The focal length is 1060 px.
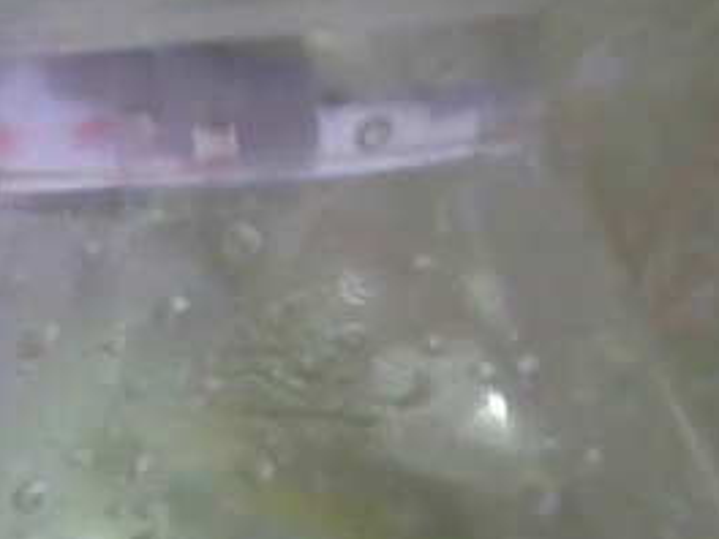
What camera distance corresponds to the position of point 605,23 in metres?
0.367

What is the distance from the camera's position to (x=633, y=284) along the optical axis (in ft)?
1.053

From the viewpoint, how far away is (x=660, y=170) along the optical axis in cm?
33.0

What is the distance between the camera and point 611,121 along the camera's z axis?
34.9cm

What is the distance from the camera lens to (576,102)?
14.29 inches

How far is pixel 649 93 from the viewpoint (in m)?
0.344

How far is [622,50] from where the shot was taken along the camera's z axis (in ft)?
1.176
